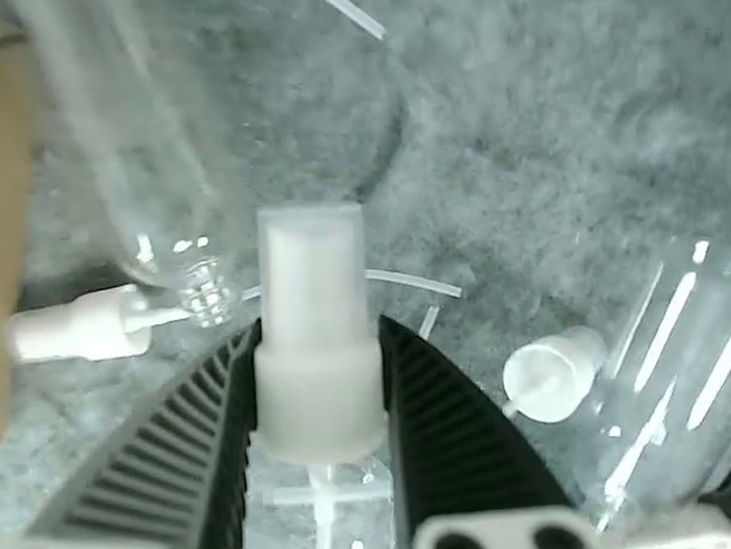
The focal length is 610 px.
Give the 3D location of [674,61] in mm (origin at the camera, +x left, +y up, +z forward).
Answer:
(-96, 66, 194)

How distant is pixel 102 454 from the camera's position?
94 millimetres

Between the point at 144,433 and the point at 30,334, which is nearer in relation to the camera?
the point at 144,433

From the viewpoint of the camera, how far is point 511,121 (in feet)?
0.661

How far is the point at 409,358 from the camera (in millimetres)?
122

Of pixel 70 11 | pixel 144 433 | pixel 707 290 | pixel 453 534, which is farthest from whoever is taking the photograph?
pixel 707 290

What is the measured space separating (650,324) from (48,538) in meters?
0.212

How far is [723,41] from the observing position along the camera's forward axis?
19.1 centimetres

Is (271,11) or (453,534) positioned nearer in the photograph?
(453,534)

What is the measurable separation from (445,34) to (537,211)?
6.6 cm

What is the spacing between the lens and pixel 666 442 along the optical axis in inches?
9.90

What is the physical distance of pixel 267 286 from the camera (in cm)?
12.3

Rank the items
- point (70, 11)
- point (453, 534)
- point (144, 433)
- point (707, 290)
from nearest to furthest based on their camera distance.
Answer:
1. point (453, 534)
2. point (144, 433)
3. point (70, 11)
4. point (707, 290)

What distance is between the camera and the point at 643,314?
22.8 cm

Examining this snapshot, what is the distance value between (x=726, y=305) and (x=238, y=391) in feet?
0.629

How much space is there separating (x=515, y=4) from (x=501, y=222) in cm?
6.9

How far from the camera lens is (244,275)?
22.5 cm

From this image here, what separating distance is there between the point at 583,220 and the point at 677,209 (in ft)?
0.103

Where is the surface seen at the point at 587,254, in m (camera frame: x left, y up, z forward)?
(-0.078, 0.007, 0.219)

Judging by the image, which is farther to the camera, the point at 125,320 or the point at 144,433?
the point at 125,320

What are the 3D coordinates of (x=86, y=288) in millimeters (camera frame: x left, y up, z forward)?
(105, -5, 228)

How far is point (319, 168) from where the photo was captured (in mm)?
208

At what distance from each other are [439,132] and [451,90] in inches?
0.54
